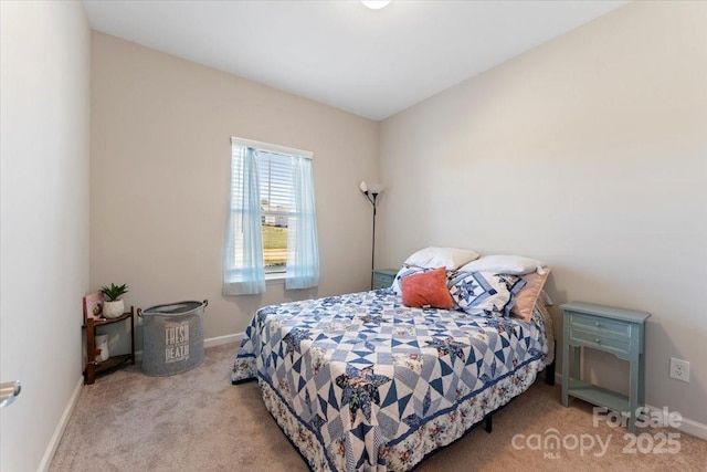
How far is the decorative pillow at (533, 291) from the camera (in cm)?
211.7
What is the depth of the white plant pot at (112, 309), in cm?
232.0
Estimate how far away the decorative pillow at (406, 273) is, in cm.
275.8
